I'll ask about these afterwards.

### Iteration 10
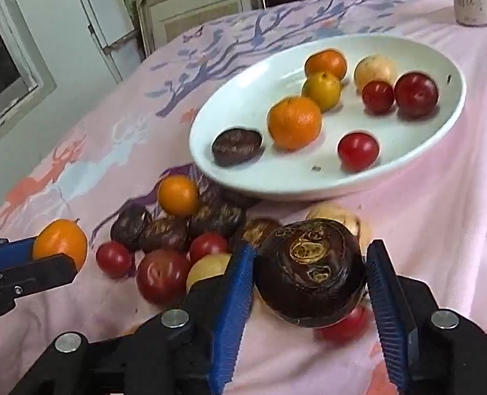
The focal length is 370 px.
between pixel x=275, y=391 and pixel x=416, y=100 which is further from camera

pixel x=416, y=100

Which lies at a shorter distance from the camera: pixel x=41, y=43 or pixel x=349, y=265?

pixel x=349, y=265

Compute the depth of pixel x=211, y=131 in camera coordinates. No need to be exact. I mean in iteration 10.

around 360 mm


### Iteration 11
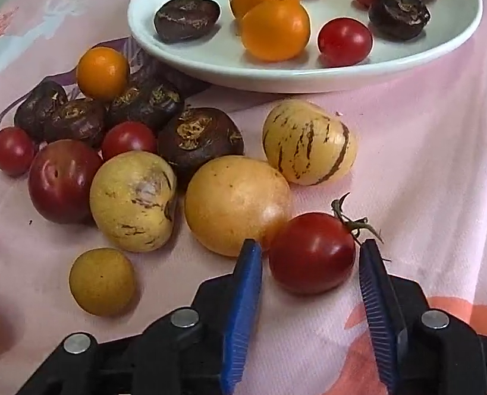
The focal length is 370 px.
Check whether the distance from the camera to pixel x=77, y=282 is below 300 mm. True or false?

true

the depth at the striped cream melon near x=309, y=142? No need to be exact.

around 139 mm

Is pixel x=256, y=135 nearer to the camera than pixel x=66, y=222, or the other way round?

pixel x=66, y=222

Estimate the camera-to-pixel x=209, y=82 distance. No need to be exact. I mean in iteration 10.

around 518 mm


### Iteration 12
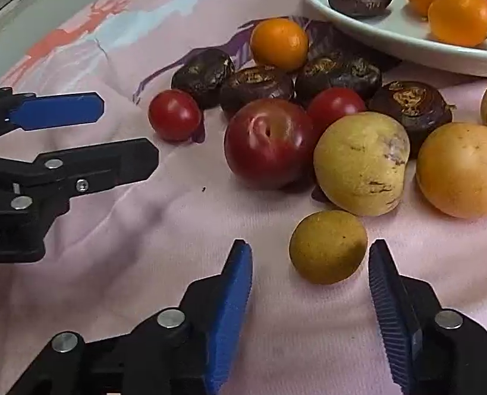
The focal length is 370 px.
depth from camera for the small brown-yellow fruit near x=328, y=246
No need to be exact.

around 122 mm

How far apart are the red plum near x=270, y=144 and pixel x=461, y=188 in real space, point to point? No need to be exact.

around 77 mm

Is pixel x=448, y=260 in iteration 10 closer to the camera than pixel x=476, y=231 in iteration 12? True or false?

false

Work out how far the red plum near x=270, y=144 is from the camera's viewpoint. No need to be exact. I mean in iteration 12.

around 146 mm

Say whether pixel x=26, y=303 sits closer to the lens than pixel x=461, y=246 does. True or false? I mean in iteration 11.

false

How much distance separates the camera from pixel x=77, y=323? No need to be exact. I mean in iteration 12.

around 151 mm

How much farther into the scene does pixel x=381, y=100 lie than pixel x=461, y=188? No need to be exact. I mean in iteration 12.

around 39 mm

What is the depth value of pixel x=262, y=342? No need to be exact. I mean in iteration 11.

around 127 mm

